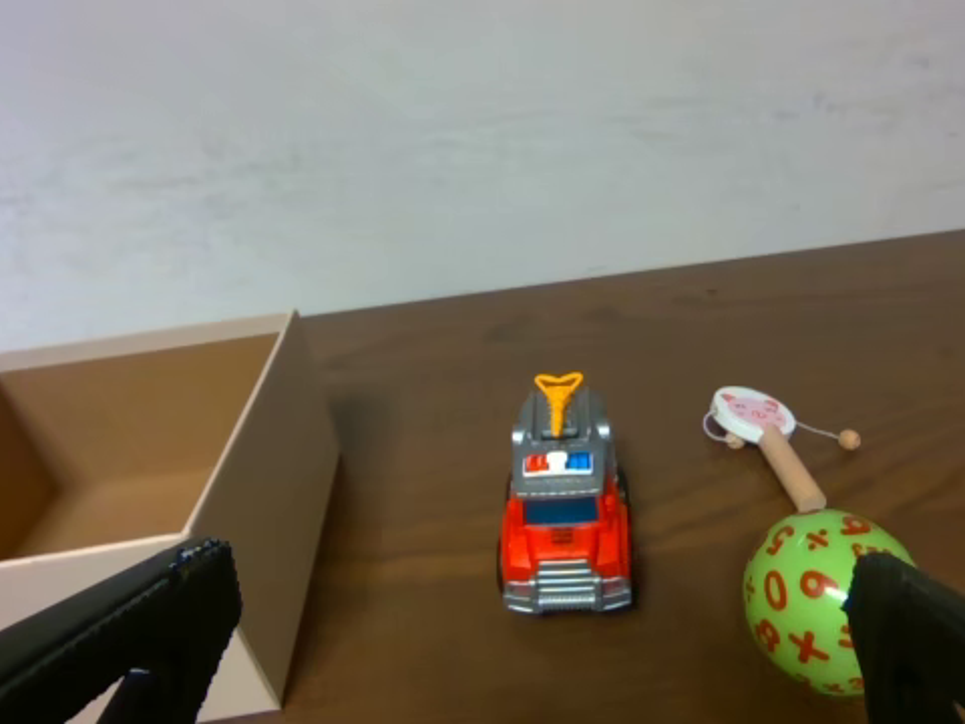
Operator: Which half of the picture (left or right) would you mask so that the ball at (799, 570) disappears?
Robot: Right
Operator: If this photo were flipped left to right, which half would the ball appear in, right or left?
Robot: Left
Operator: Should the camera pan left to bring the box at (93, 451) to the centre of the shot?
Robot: Yes
